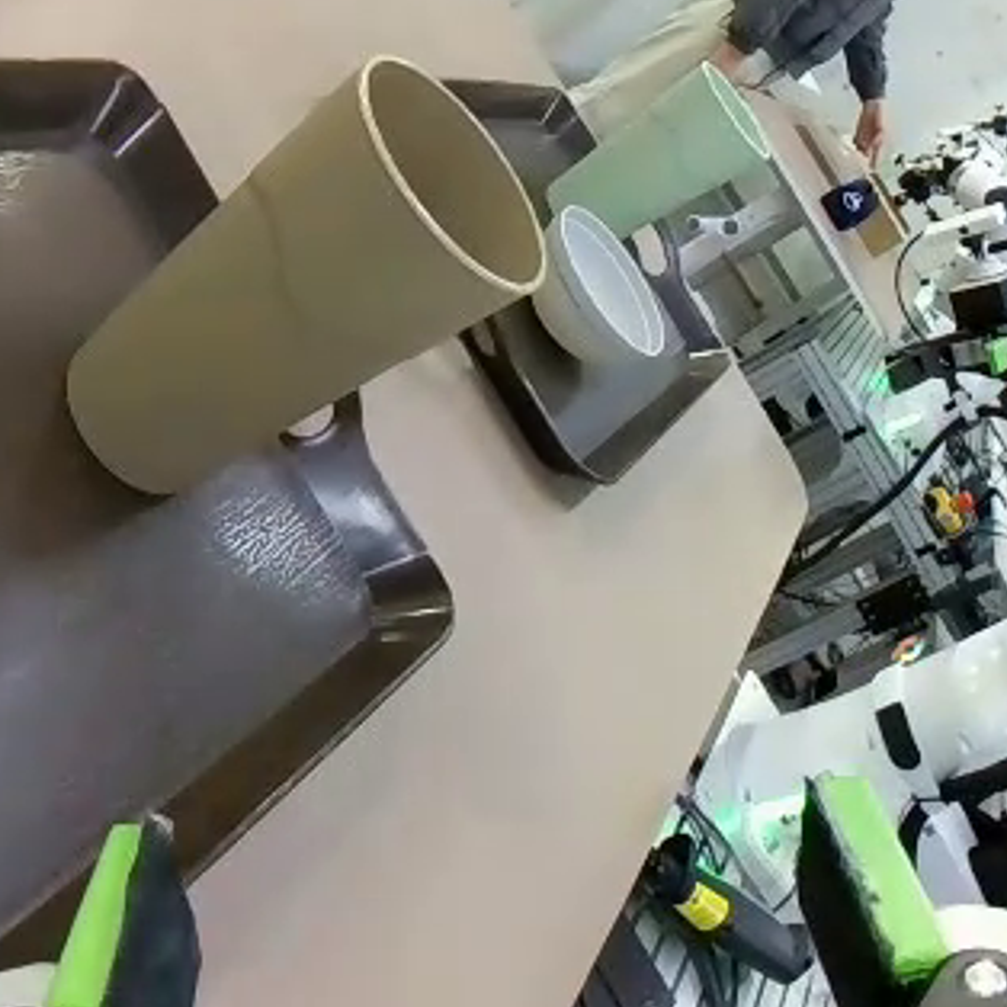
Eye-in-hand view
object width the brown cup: 72 mm
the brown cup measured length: 172 mm
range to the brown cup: 318 mm
